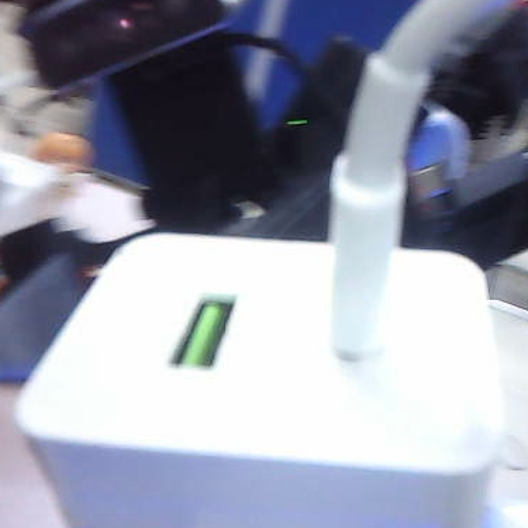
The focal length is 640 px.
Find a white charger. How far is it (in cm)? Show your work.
Pixel: (264, 420)
Edge pixels: (19, 425), (501, 425)
Size in the image = 501 - 19 = 482 px
True size ~ 4.3 cm
Depth = focal length * true size / size in the image = 640 * 4.3 / 482 = 5.7 cm
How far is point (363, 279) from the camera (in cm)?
6.0
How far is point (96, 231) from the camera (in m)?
0.841
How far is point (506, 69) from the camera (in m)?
3.259
